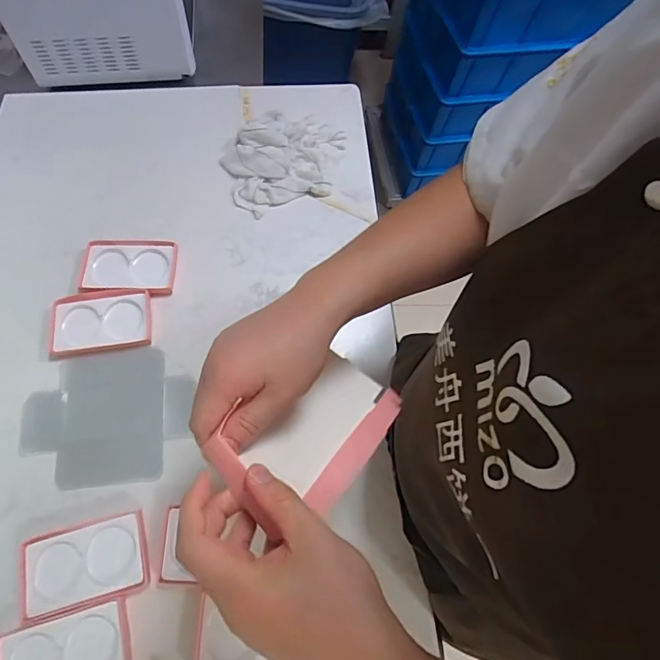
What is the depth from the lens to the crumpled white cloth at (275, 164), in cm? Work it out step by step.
Opposite edges: (219, 159), (339, 159)
Physical size across the view ~ 21.6 cm
Size in the image = 339 - 219 = 120 px
Focal length ~ 460 px
Depth = focal length * physical size / size in the image = 460 * 21.6 / 120 = 82.8 cm
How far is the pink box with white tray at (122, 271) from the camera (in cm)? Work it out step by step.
Opposite edges: (82, 264), (176, 269)
Physical size across the view ~ 15.0 cm
Size in the image = sqrt((176 - 82)**2 + (269 - 264)**2) = 94 px
Depth = focal length * physical size / size in the image = 460 * 15.0 / 94 = 73.4 cm
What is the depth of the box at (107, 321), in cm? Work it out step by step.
Opposite edges: (51, 328), (151, 314)
Physical size across the view ~ 15.3 cm
Size in the image = sqrt((151 - 51)**2 + (328 - 314)**2) = 101 px
Depth = focal length * physical size / size in the image = 460 * 15.3 / 101 = 69.7 cm
